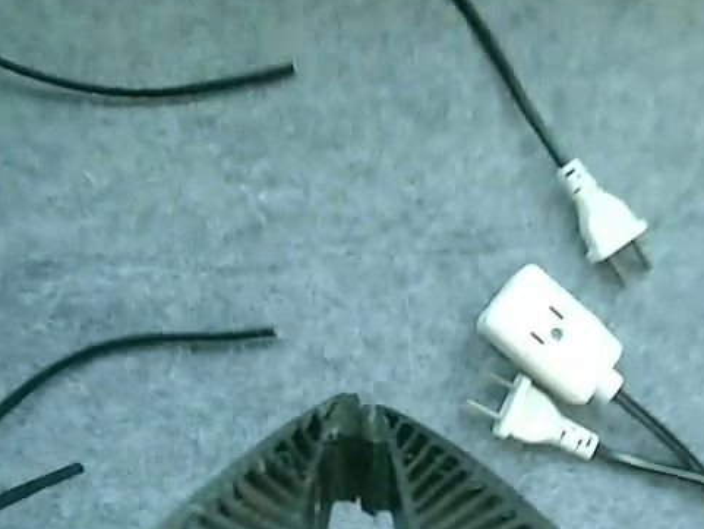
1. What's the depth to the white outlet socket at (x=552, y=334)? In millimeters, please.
Roughly 240 mm.
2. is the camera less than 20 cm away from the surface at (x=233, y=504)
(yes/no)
Yes
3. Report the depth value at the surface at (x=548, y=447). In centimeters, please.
Around 25.0 cm.
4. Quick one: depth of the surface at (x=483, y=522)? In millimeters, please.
Its depth is about 91 mm.
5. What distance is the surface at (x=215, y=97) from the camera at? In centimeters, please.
Estimated at 28.2 cm.
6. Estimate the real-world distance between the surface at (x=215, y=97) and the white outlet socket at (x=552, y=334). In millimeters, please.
It's about 167 mm.
